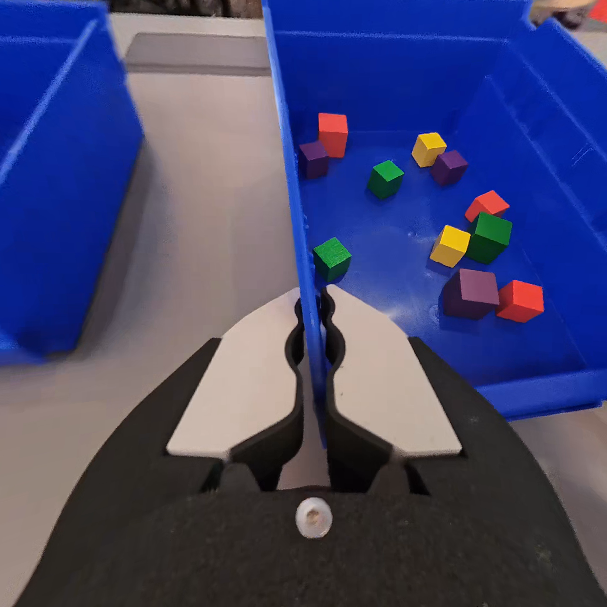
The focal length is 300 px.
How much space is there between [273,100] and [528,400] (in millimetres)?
423

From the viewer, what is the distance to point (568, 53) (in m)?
0.20

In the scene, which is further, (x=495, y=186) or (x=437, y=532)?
(x=495, y=186)

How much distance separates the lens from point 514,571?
0.133ft

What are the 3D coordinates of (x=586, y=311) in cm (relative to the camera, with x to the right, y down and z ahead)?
(19.4, 0.6, 19.3)

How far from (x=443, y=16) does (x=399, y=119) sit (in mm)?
76

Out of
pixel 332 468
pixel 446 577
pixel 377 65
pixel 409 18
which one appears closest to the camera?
pixel 446 577

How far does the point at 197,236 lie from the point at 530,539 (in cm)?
28.4

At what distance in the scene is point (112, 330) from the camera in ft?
0.75

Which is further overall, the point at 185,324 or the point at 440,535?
the point at 185,324

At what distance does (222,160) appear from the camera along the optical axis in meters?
0.33

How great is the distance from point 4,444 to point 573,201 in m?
0.40

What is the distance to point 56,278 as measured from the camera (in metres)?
0.20

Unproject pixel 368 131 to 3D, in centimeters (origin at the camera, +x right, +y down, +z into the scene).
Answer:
(6.6, -17.1, 30.0)

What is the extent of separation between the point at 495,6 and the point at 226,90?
0.992 feet

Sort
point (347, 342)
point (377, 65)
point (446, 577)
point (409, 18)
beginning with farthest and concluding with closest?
1. point (377, 65)
2. point (409, 18)
3. point (347, 342)
4. point (446, 577)

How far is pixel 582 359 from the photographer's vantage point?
19.5 centimetres

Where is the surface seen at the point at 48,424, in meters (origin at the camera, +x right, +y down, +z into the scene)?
(-0.162, 0.078, 0.197)

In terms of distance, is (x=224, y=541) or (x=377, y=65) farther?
(x=377, y=65)

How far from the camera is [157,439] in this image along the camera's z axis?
0.07 meters

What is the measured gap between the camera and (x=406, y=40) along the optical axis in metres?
0.24

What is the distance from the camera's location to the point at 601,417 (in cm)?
19.7

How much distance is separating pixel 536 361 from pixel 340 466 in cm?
15.2
